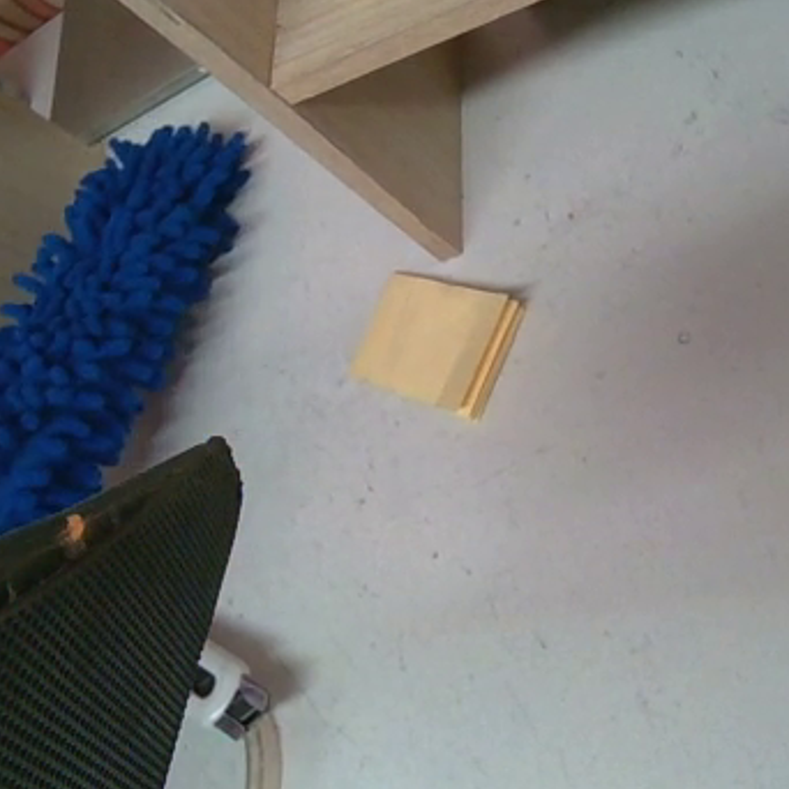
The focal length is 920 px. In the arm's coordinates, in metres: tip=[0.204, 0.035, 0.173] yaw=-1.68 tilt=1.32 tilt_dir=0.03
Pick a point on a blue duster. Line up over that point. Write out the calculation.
Blue duster: at (24, 437)
Spot straight below the gripper: (773, 613)
Error right in the picture ≈ -0.309 m
Error up in the picture ≈ 0.084 m
Picture right, in the arm's axes = (cos(yaw), sin(yaw)) = (cos(-1.68), sin(-1.68)) = (-0.109, -0.994)
Picture up, in the arm's axes = (-sin(yaw), cos(yaw)) = (0.994, -0.109)
Move = error right × picture right + error up × picture up = -0.309 × (-0.109, -0.994) + 0.084 × (0.994, -0.109) = (0.117, 0.298) m
Goal = tip + move = (0.204, 0.035) + (0.117, 0.298) = (0.321, 0.333) m
Distance to move = √(0.117² + 0.298²) = 0.320 m
Already lined up (within 0.02 m)? 0.320 ≥ 0.02, so no
